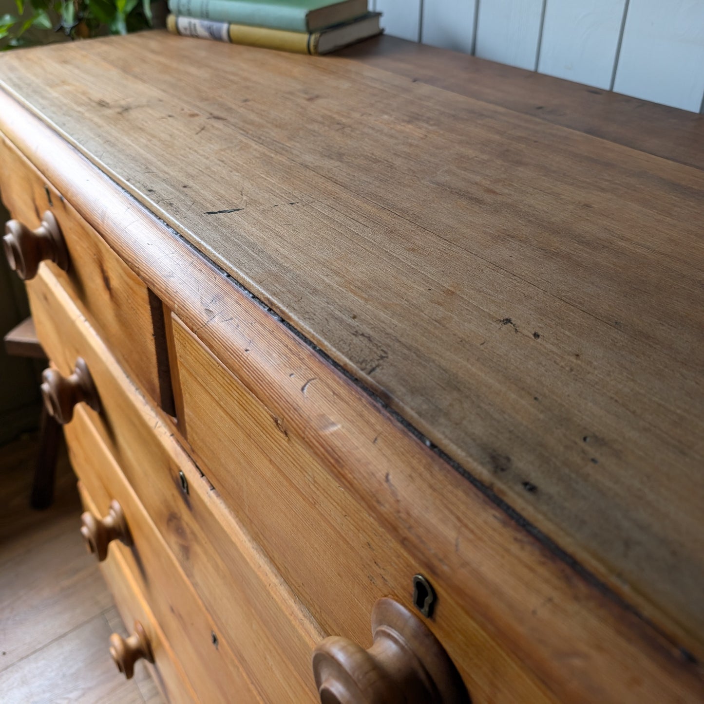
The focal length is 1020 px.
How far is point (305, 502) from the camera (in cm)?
68.2
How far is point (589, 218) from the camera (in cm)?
74.8
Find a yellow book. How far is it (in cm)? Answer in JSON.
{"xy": [278, 35], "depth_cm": 104.7}
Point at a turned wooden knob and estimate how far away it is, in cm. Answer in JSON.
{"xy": [68, 391], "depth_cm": 98.2}
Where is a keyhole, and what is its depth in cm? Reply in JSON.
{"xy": [424, 596], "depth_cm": 61.7}
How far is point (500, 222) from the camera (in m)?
0.741
